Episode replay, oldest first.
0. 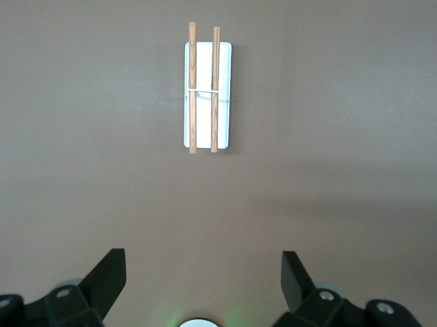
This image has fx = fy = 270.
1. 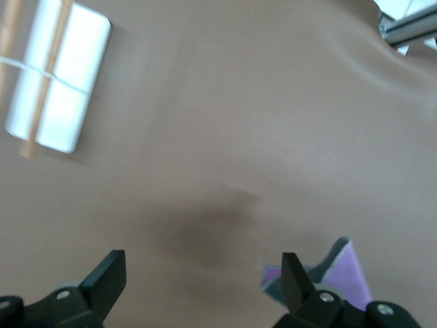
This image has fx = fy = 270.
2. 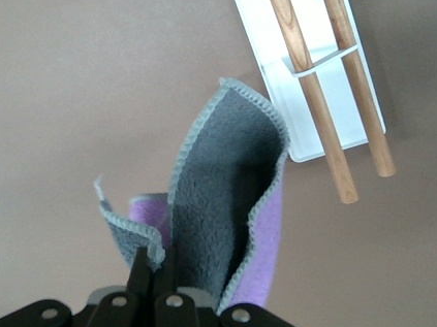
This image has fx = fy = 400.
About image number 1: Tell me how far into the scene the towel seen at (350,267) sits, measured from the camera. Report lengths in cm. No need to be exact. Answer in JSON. {"estimate_cm": 30}
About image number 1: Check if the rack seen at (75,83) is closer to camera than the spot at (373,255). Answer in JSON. {"estimate": true}
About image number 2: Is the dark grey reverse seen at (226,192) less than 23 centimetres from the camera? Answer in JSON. {"estimate": true}
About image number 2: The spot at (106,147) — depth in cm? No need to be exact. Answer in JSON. {"estimate_cm": 50}
